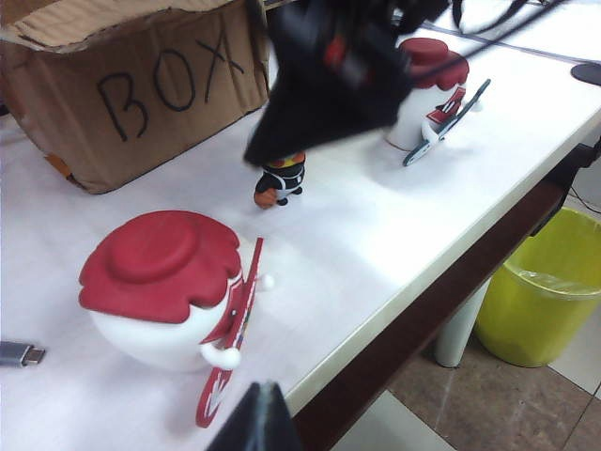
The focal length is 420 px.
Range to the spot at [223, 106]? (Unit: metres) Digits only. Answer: 0.364
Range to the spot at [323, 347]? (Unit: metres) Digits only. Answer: 0.212
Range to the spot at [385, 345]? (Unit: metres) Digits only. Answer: 0.241
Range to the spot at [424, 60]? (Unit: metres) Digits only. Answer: 0.284
